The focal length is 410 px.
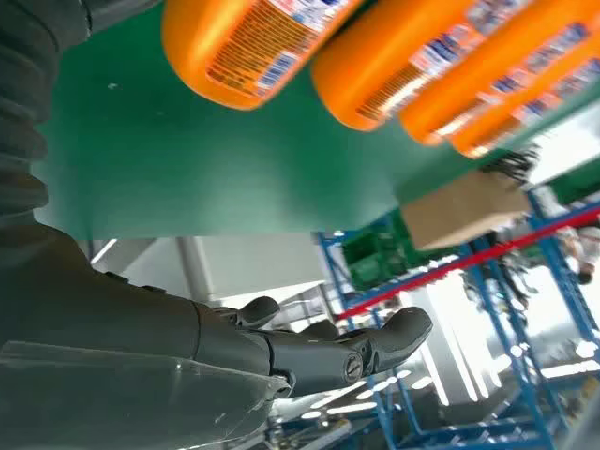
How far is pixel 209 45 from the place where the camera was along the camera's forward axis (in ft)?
0.745

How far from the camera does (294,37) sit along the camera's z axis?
0.765 ft

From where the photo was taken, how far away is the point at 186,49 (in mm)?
234

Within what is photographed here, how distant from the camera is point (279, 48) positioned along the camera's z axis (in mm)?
239

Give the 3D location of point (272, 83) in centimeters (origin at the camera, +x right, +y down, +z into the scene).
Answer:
(-1.8, -9.2, 26.5)

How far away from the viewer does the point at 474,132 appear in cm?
46.2

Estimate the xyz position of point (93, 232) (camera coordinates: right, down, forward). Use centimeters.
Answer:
(-28.7, 1.0, 57.7)

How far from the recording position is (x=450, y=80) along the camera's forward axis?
1.219 ft

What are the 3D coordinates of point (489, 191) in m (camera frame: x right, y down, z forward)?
(0.392, -0.069, 0.810)

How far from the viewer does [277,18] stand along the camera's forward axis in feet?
0.715

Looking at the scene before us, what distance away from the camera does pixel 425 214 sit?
2.958 ft

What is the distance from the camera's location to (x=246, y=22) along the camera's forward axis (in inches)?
8.51
